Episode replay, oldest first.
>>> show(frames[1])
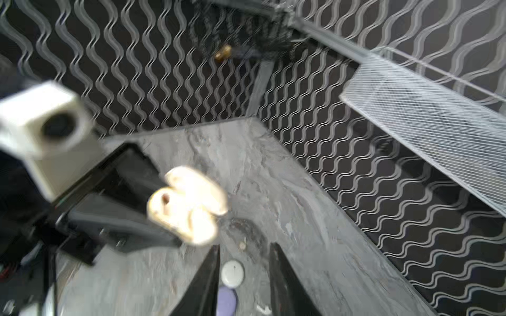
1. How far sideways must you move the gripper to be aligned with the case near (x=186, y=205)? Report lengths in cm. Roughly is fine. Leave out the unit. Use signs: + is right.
-4
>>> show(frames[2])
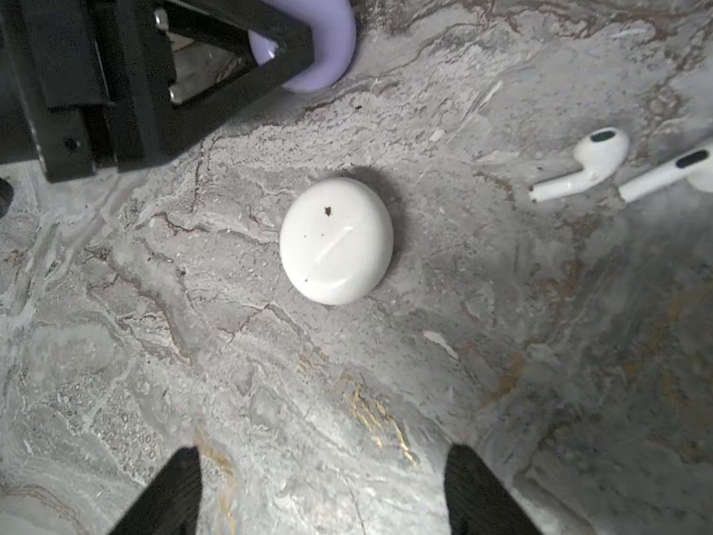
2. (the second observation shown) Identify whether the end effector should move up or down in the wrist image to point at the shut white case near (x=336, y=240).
up
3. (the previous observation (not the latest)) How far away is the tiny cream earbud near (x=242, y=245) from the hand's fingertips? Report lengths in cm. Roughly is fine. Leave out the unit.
38
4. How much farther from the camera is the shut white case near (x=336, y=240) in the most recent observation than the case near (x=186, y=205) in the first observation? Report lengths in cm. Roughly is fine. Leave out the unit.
3
